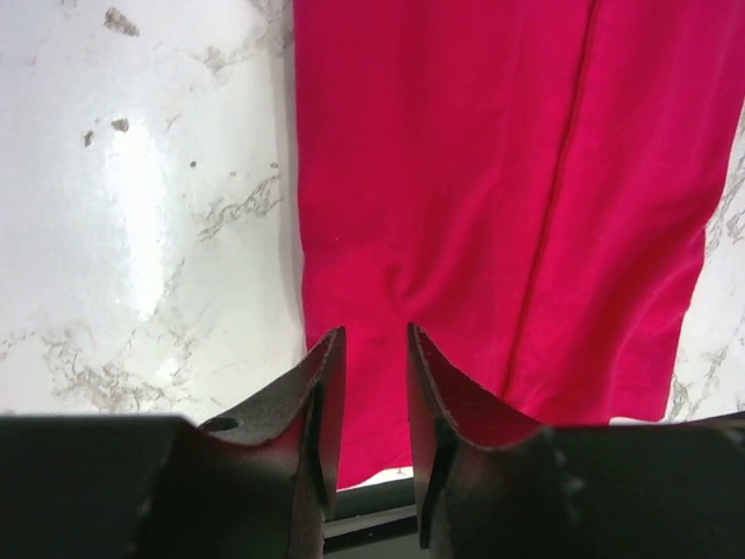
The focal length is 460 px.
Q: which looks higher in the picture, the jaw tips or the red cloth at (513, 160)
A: The red cloth at (513, 160).
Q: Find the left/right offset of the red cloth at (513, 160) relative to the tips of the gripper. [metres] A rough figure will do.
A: Right by 0.06 m.
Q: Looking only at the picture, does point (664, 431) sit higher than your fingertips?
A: No.
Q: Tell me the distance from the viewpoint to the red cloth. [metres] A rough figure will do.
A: 0.21 m.
